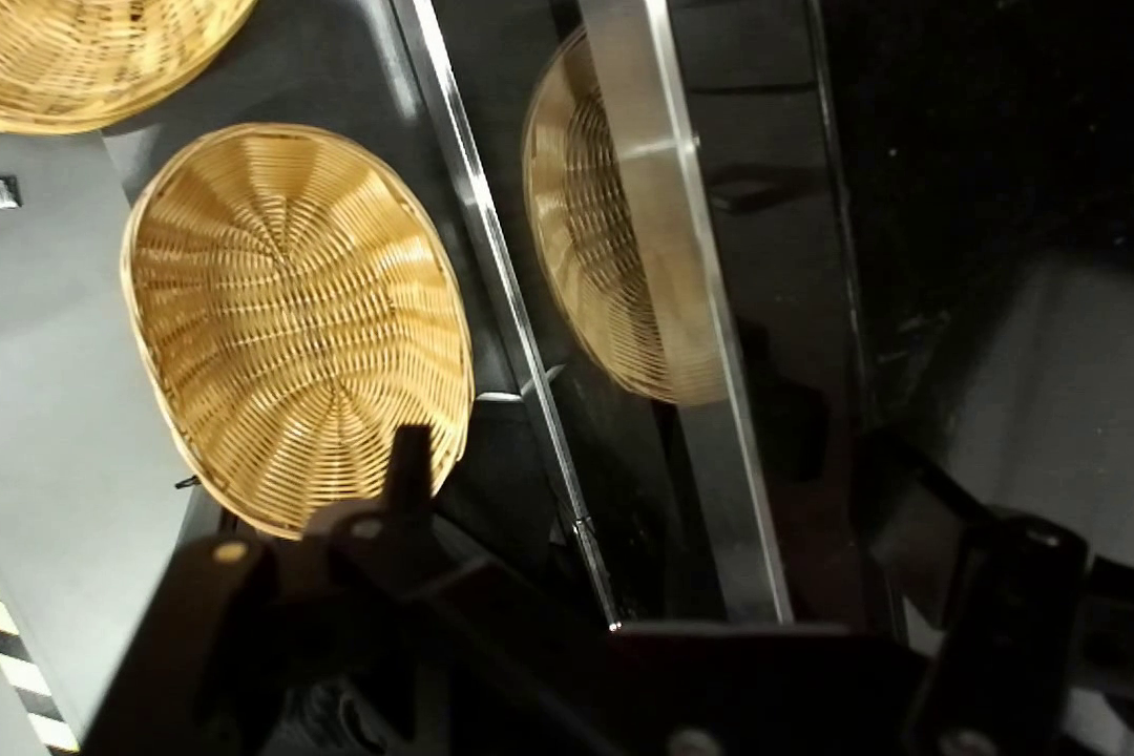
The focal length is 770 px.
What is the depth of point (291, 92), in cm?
40.6
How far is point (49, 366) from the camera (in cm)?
130.7
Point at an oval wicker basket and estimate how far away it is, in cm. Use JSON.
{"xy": [295, 327], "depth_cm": 44.8}
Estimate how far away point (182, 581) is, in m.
0.101
